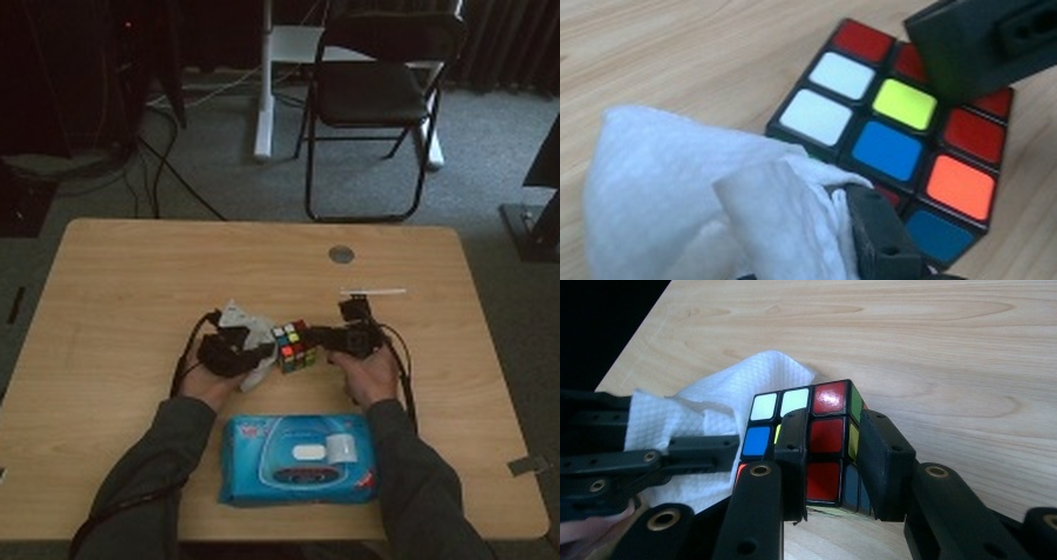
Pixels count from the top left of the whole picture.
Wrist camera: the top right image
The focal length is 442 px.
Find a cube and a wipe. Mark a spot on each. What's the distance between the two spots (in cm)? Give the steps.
Cube: pixel (897, 137), depth ~ 11.0 cm
Wipe: pixel (692, 207), depth ~ 9.5 cm
Offset across the image ~ 5.1 cm
Depth offset = 11.0 - 9.5 = 1.5 cm
Total distance = sqrt(offset across the image**2 + depth offset**2) = sqrt(5.1**2 + 1.5**2) = 5.3 cm
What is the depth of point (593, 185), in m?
0.11
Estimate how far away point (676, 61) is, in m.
0.19
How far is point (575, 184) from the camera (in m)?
0.15
